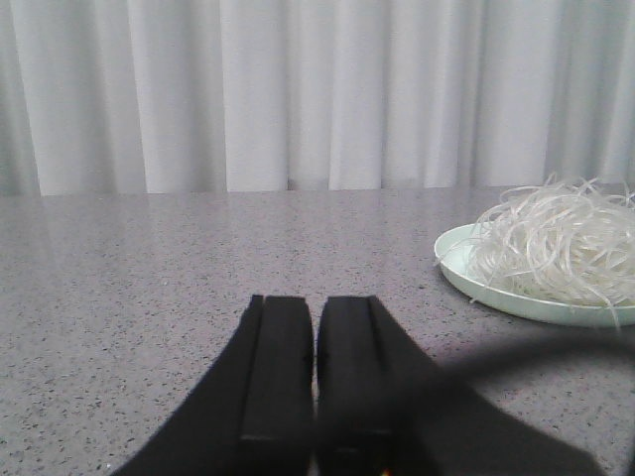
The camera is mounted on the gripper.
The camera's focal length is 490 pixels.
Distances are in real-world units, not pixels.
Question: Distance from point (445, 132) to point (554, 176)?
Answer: I'd say 19.4 centimetres.

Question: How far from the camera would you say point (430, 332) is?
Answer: Approximately 32.9 centimetres.

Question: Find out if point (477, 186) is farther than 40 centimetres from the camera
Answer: Yep

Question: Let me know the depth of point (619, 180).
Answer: Roughly 74.8 centimetres.

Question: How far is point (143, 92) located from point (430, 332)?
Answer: That's roughly 54.7 centimetres.

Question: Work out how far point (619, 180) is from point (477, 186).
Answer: approx 21.8 centimetres

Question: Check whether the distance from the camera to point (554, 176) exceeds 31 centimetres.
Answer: Yep

